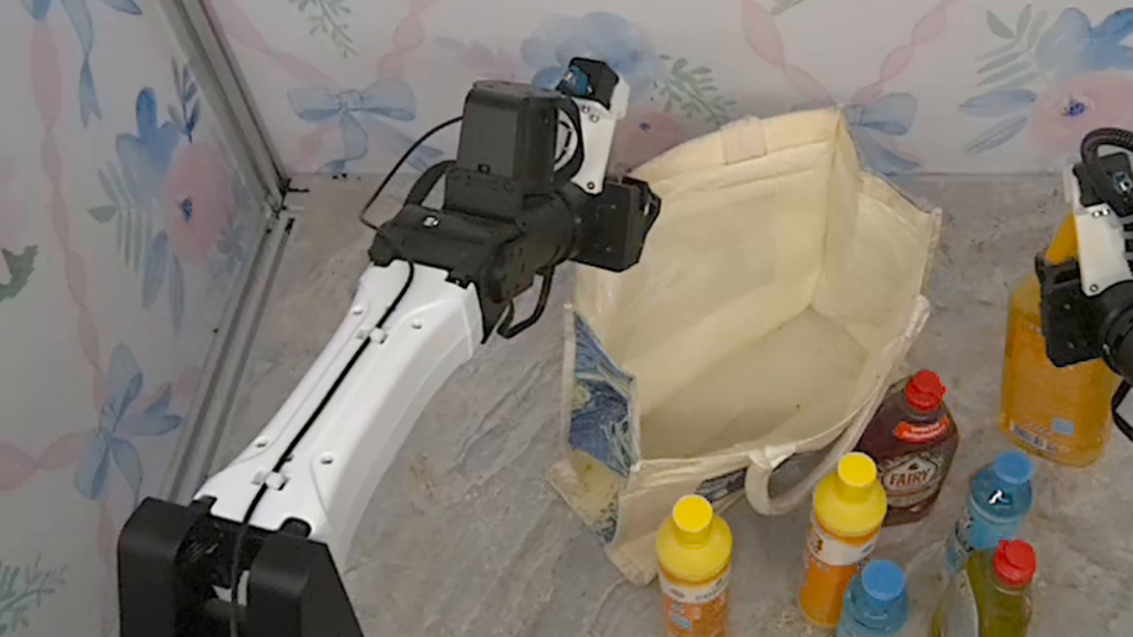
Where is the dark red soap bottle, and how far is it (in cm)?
(912, 451), 87.2 cm
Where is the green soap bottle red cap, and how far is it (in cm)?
(981, 625), 78.2 cm
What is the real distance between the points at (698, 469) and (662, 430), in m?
0.278
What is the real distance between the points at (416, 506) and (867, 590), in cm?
44.5
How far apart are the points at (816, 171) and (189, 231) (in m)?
0.671
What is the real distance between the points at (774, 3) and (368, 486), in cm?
74.0
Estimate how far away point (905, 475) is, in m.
0.893
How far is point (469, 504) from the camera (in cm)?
97.6
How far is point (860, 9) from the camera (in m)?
1.095
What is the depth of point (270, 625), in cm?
44.9
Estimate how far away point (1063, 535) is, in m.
0.963
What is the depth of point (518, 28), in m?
1.111
